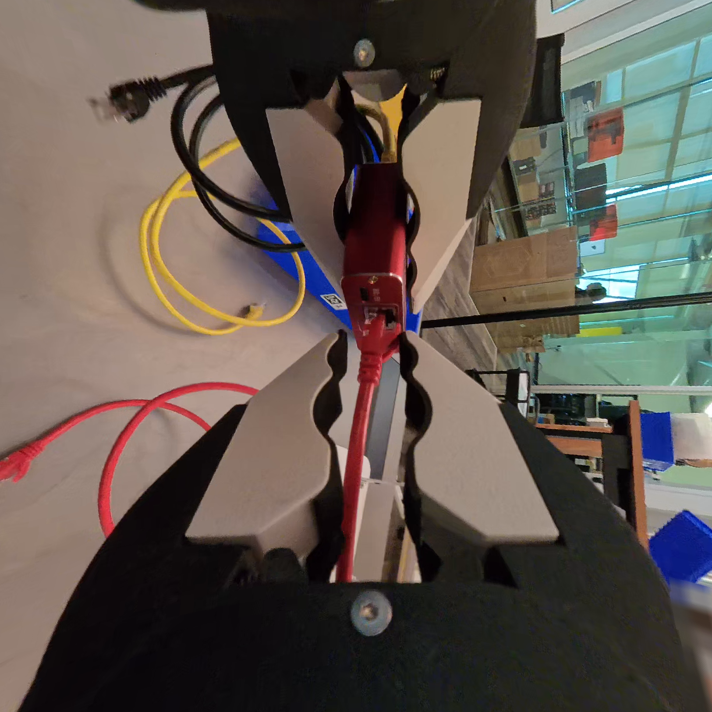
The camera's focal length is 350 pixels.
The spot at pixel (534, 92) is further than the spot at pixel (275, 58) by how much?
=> The spot at pixel (534, 92) is farther by 1.21 m.
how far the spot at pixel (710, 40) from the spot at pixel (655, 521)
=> I'd say 4.91 m.
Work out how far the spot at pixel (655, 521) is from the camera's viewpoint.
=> That's 3.27 m.
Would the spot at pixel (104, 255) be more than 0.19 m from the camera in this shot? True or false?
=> true
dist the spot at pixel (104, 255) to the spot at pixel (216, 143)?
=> approx 0.19 m
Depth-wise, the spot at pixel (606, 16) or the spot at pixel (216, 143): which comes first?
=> The spot at pixel (216, 143), I think.
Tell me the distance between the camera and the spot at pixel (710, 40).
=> Roughly 3.52 m.
